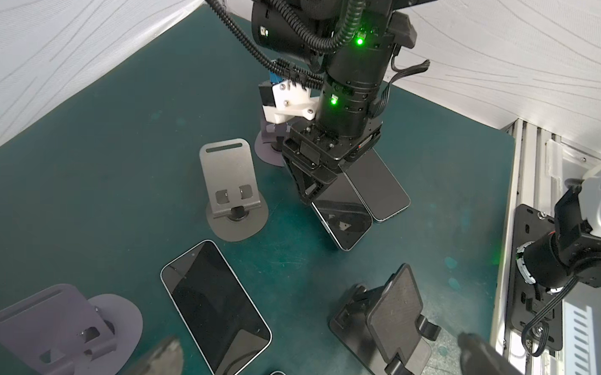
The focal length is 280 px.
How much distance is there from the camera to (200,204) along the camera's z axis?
0.417 m

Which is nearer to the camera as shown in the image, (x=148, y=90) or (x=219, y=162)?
(x=219, y=162)

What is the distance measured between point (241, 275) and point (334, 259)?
0.410 ft

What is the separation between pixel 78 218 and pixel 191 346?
0.222 meters

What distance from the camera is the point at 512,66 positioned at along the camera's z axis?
0.501m

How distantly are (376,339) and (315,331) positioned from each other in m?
0.115

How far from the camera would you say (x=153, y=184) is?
1.404ft

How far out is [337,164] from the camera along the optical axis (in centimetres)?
28.9

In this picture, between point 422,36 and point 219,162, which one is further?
point 422,36

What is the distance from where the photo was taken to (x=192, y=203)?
0.417 meters

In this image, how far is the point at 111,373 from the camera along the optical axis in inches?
12.25

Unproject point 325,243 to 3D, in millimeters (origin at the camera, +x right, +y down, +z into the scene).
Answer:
(37, 74, 399)

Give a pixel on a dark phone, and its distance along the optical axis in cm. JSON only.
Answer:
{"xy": [342, 220], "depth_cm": 41.1}

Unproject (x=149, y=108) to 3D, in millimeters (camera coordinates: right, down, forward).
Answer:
(-251, -123, 499)

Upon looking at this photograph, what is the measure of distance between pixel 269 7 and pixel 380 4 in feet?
0.304

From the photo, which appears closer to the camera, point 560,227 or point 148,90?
point 560,227

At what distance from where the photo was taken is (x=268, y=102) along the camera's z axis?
351mm

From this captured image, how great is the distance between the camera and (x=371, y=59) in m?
0.227
